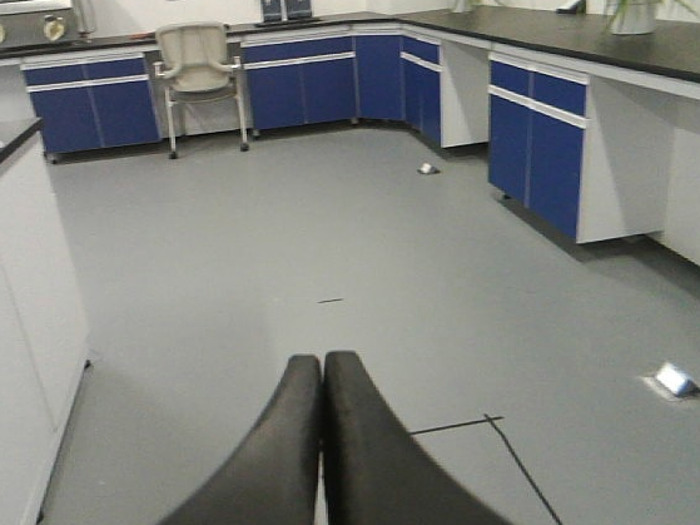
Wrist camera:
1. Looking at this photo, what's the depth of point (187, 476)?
roughly 1505 mm
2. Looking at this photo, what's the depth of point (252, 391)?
roughly 1788 mm
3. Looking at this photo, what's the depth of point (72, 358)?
roughly 1772 mm
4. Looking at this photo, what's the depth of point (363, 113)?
roughly 4559 mm
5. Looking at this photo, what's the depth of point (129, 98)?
roughly 4213 mm
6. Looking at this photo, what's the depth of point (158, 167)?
roughly 4118 mm
